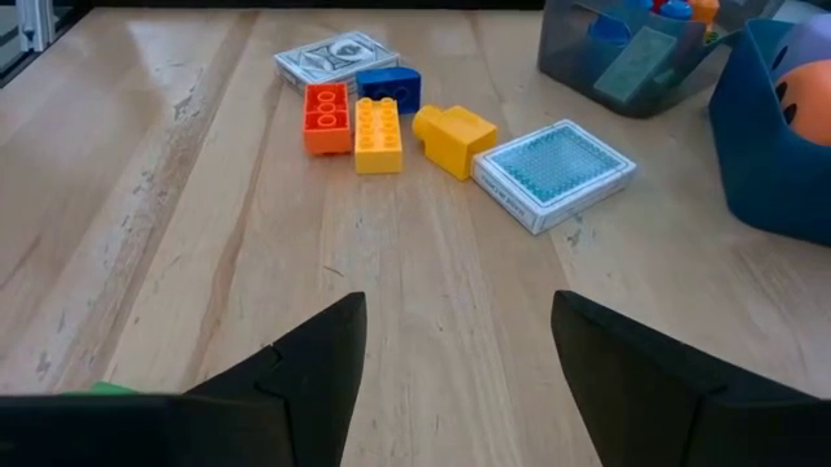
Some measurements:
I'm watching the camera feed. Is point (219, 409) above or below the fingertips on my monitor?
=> below
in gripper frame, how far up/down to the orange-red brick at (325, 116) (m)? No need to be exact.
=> 0.03 up
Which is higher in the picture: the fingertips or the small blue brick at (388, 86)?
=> the small blue brick at (388, 86)
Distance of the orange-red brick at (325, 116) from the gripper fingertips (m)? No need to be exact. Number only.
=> 0.23
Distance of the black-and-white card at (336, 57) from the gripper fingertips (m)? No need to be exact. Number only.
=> 0.32
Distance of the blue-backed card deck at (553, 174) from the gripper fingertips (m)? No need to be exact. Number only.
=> 0.19
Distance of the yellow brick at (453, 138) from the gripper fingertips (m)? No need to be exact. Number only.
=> 0.19
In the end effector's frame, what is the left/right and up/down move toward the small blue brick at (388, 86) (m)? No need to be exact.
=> 0.03 to the left and 0.05 up
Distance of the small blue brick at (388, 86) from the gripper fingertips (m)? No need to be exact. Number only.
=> 0.26
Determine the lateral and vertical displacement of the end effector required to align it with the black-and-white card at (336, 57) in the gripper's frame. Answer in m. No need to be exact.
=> 0.08 to the left and 0.07 up
